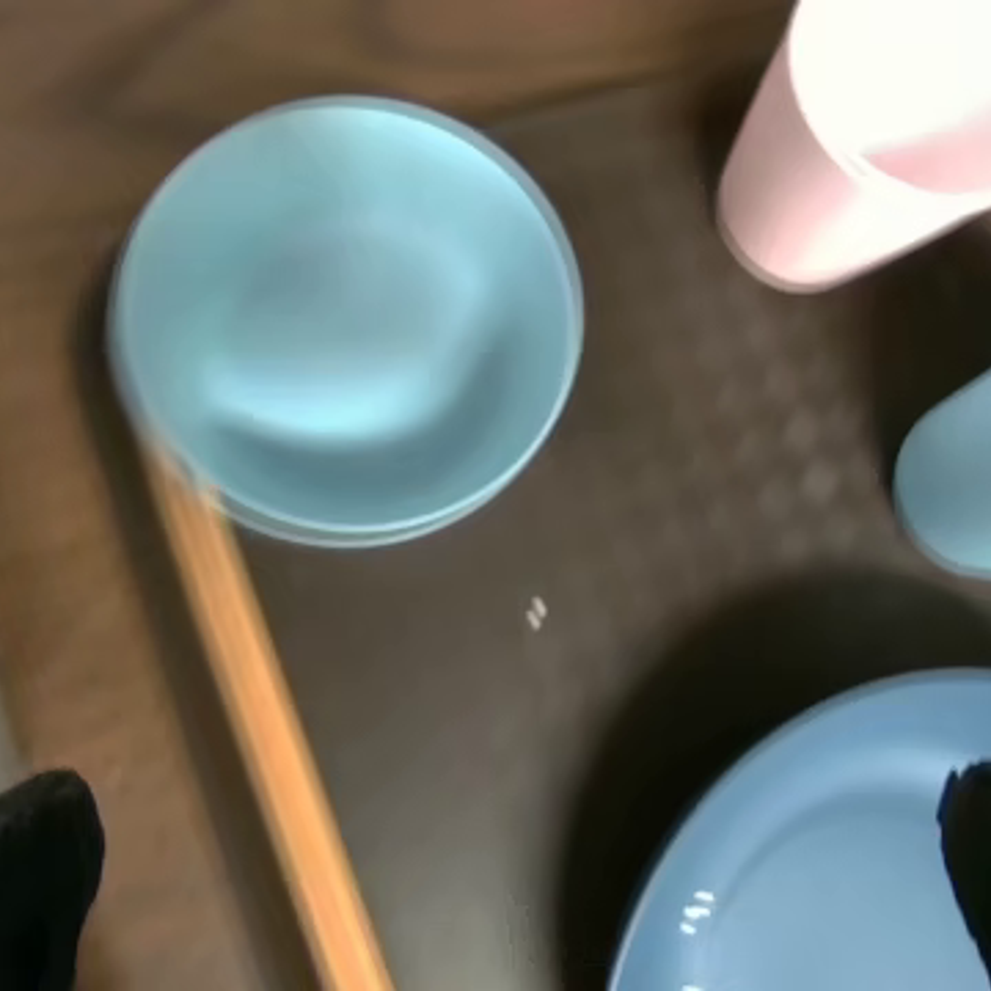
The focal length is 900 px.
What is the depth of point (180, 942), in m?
0.25
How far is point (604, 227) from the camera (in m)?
0.30
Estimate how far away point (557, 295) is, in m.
0.25
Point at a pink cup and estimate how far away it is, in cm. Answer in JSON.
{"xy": [907, 125], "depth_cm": 27.5}
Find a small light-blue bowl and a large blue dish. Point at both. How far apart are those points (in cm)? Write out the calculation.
Small light-blue bowl: at (348, 312), depth ≈ 28.1 cm
Large blue dish: at (796, 898), depth ≈ 27.2 cm
Gap across the image ≈ 22.8 cm
Depth gap = 28.1 - 27.2 = 0.9 cm
Straight-line distance = √(gap across the image² + depth gap²) = √(22.8² + 0.9²) = 22.8 cm
